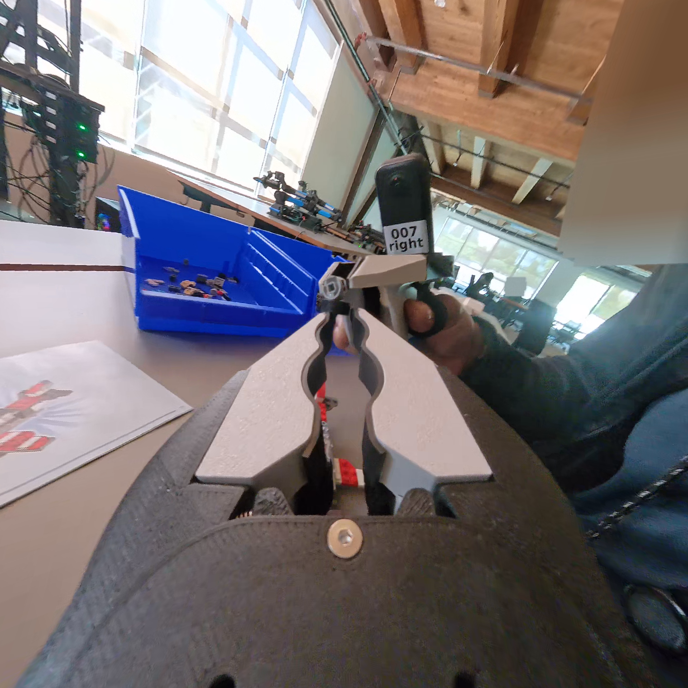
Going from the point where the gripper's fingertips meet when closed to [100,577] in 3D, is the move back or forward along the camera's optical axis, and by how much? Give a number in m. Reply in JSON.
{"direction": "back", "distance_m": 0.103}

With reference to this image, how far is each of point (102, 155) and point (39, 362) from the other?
2.797 meters

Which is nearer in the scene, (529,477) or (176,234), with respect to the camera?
(529,477)

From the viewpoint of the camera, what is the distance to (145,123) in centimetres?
233.6

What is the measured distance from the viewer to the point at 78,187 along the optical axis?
1272 mm

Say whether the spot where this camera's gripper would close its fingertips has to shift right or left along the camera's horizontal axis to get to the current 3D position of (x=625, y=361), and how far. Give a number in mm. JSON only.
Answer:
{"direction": "right", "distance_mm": 268}

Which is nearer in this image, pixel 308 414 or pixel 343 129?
pixel 308 414

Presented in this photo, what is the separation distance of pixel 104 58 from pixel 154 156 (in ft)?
2.075

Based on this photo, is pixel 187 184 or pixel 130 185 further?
pixel 130 185

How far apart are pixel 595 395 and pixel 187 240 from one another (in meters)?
0.641

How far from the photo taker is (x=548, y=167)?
4.946 metres

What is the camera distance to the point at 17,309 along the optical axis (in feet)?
0.910

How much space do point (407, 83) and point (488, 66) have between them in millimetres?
1353

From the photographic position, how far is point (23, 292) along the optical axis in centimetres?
30.1

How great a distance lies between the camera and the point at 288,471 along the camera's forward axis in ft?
0.221

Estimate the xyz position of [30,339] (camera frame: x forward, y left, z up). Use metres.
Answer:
(0.251, 0.273, 0.004)

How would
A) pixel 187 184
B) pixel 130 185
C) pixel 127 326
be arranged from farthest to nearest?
1. pixel 130 185
2. pixel 187 184
3. pixel 127 326

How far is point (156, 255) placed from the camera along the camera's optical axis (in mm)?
518

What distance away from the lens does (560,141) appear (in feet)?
12.410

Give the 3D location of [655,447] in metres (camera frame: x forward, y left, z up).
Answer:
(0.213, -0.230, -0.076)

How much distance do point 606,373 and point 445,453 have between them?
32.7cm

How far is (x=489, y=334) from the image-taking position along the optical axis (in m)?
0.275

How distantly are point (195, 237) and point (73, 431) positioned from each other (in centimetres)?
43.9

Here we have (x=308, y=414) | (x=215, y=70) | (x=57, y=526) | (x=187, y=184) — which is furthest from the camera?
(x=215, y=70)

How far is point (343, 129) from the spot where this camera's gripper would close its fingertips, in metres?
5.486

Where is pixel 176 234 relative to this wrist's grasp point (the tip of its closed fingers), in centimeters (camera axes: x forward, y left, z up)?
(36.6, 30.1, 18.1)

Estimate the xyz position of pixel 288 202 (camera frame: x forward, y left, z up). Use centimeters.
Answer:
(237.1, 45.8, 115.8)
